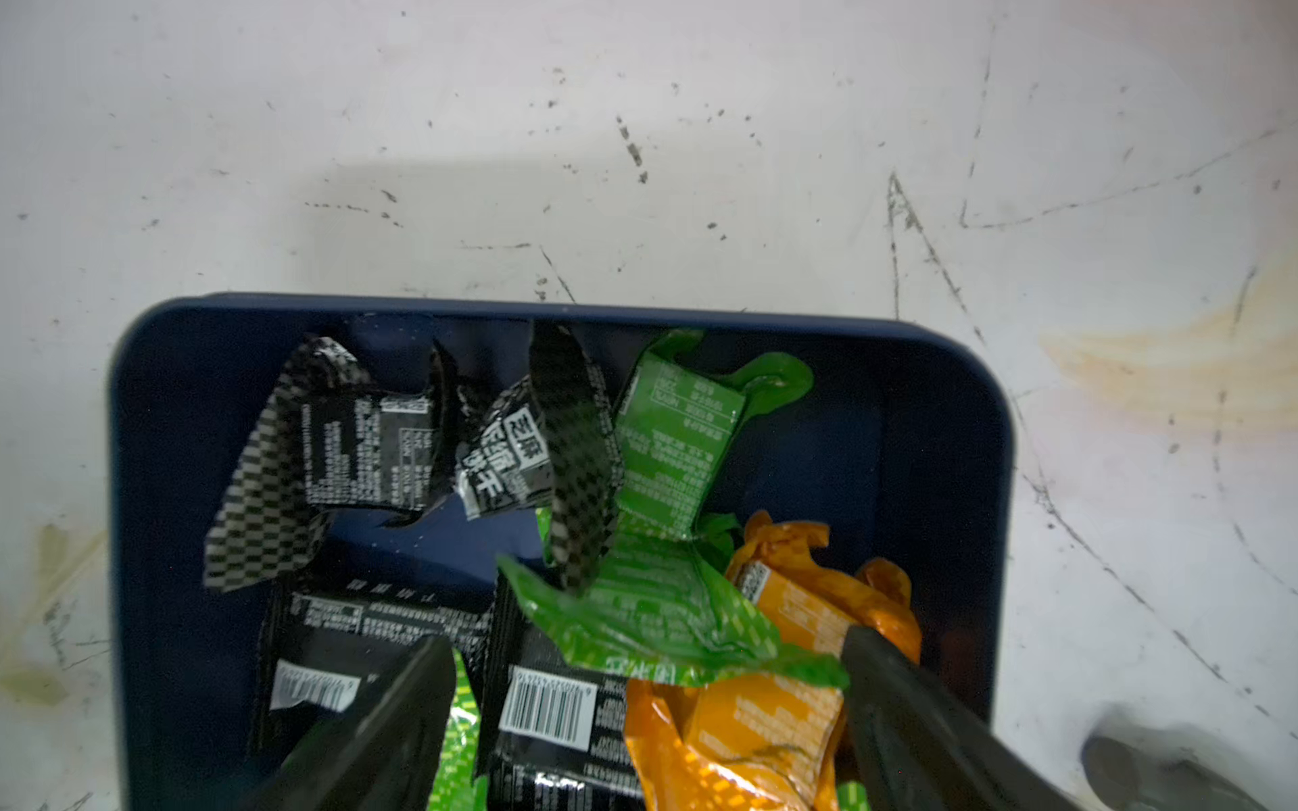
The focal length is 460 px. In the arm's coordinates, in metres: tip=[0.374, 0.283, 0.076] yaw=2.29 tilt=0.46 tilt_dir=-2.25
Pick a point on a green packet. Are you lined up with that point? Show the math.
Green packet: at (660, 623)
Where the gripper would land: (645, 655)
Offset right in the image ≈ 0.002 m
Offset up in the image ≈ 0.004 m
Image right, in the arm's axes = (cos(yaw), sin(yaw)) = (cos(2.29), sin(2.29)) = (-0.659, 0.752)
Image up, in the arm's axes = (-sin(yaw), cos(yaw)) = (-0.752, -0.659)
Move = offset right · image right + offset up · image up = 0.002 · (-0.659, 0.752) + 0.004 · (-0.752, -0.659) = (-0.004, -0.001) m
Target = tip + move = (0.374, 0.283) + (-0.004, -0.001) = (0.370, 0.282) m
Distance to move = √((-0.004)² + (-0.001)²) = 0.004 m
Lined up (within 0.02 m)? 0.004 < 0.02, so yes
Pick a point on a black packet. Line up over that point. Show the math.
Black packet: at (551, 739)
Where the gripper would land: (645, 655)
Offset right in the image ≈ -0.027 m
Offset up in the image ≈ -0.037 m
Image right, in the arm's axes = (cos(yaw), sin(yaw)) = (cos(2.29), sin(2.29)) = (-0.659, 0.752)
Image up, in the arm's axes = (-sin(yaw), cos(yaw)) = (-0.752, -0.659)
Move = offset right · image right + offset up · image up = -0.027 · (-0.659, 0.752) + (-0.037) · (-0.752, -0.659) = (0.046, 0.004) m
Target = tip + move = (0.374, 0.283) + (0.046, 0.004) = (0.420, 0.287) m
Distance to move = √(0.046² + 0.004²) = 0.046 m
Lined up before moving (within 0.02 m)? 0.046 ≥ 0.02, so no
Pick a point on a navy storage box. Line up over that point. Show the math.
Navy storage box: at (885, 457)
Where the gripper would land: (645, 655)
Offset right in the image ≈ 0.069 m
Offset up in the image ≈ 0.034 m
Image right, in the arm's axes = (cos(yaw), sin(yaw)) = (cos(2.29), sin(2.29)) = (-0.659, 0.752)
Image up, in the arm's axes = (-sin(yaw), cos(yaw)) = (-0.752, -0.659)
Move = offset right · image right + offset up · image up = 0.069 · (-0.659, 0.752) + 0.034 · (-0.752, -0.659) = (-0.071, 0.029) m
Target = tip + move = (0.374, 0.283) + (-0.071, 0.029) = (0.303, 0.312) m
Distance to move = √((-0.071)² + 0.029²) = 0.077 m
Lined up before moving (within 0.02 m)? 0.077 ≥ 0.02, so no
